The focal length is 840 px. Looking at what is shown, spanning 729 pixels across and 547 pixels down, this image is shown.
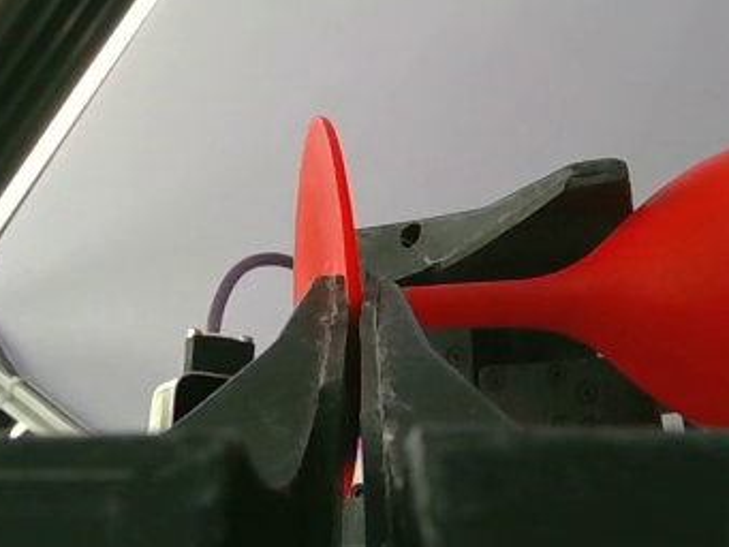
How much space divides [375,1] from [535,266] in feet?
2.123

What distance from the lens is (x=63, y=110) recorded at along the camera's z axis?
2.351 m

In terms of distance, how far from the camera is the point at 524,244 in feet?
0.672

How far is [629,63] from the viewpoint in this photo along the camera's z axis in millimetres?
780

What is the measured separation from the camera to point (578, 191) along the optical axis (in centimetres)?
18.3

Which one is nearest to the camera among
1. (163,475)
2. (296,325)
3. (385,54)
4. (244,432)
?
(163,475)

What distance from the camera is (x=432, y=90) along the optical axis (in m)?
0.802

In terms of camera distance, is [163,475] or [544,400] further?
[544,400]

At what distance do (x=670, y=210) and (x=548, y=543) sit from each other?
150 mm

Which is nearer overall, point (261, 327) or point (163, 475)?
point (163, 475)

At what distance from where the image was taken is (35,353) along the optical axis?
864mm

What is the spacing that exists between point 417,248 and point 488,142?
1.931ft

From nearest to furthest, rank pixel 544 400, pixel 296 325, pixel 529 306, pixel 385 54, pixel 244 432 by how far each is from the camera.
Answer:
pixel 244 432, pixel 296 325, pixel 529 306, pixel 544 400, pixel 385 54

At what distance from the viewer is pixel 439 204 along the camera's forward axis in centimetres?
80.8

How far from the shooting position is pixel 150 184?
84.0 centimetres

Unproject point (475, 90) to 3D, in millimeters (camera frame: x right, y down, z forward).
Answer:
(107, -176, 798)

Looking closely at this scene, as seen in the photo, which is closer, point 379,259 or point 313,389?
point 313,389

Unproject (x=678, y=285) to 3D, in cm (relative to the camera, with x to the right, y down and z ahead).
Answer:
(6.0, 0.2, 16.0)

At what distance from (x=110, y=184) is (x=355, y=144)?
25.3cm

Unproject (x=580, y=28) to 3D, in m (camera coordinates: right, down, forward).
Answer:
(0.206, -0.234, 0.783)

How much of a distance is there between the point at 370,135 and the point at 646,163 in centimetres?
26.3

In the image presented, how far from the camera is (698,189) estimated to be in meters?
0.172

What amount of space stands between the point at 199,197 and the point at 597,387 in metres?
0.653
